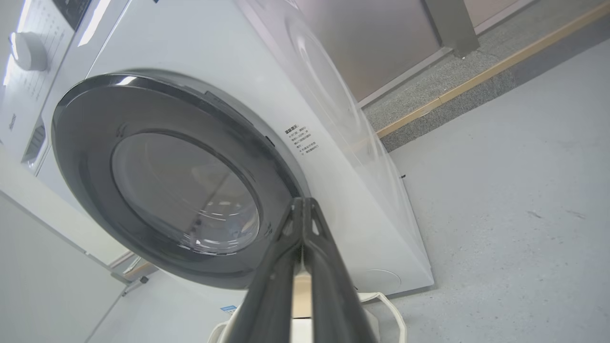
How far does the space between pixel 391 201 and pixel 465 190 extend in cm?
32.2

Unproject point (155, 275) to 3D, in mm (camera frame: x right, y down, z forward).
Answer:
(-1126, 797, 1770)

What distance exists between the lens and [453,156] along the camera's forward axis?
0.773 m

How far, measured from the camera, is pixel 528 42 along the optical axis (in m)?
0.788

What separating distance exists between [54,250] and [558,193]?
2.673 meters

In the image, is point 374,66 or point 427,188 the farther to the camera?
point 374,66

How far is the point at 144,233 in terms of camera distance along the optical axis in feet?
1.777

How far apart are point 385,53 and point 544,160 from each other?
76.1cm

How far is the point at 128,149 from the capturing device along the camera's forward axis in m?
0.416

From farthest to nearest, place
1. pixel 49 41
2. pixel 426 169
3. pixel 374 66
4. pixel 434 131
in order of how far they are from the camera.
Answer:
1. pixel 374 66
2. pixel 434 131
3. pixel 426 169
4. pixel 49 41

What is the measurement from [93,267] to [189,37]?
2.297m

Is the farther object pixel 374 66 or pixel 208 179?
pixel 374 66

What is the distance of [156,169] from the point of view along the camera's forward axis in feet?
1.494

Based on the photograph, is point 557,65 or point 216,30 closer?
point 216,30

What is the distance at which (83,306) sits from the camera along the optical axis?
62.05 inches

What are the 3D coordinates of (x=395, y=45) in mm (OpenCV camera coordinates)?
(421, -569, 1063)

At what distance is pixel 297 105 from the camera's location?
318 mm

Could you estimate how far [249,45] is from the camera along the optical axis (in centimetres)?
28.5

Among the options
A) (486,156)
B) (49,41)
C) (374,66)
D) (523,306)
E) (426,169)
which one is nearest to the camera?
(49,41)

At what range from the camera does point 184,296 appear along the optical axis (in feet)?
4.130

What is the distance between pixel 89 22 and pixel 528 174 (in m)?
0.932

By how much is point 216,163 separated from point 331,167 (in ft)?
0.648

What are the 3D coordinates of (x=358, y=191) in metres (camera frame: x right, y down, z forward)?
(0.088, 0.034, 0.382)
